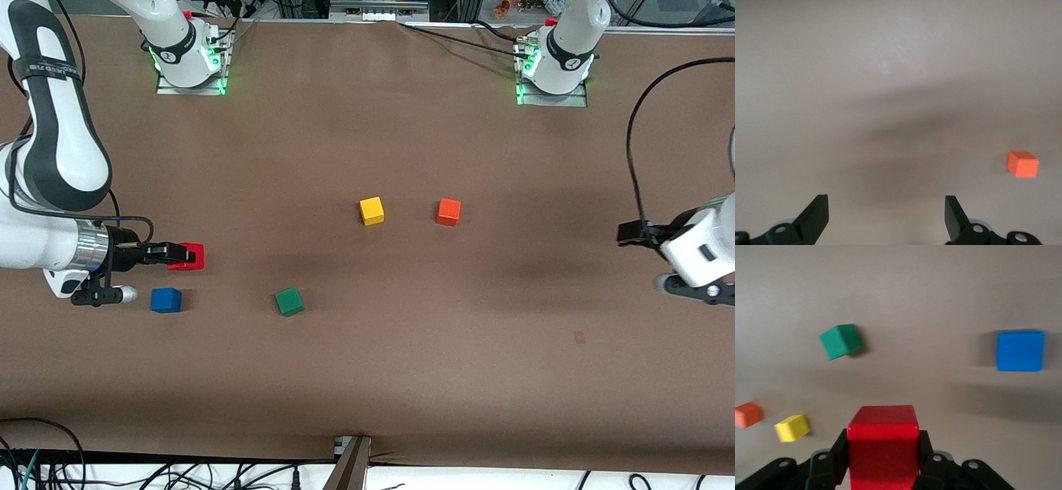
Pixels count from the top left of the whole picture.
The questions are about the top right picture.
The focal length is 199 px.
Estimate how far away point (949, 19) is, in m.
0.43
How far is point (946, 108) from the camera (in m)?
0.49
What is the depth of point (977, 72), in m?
0.47
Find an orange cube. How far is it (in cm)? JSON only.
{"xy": [1022, 164], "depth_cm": 48.1}
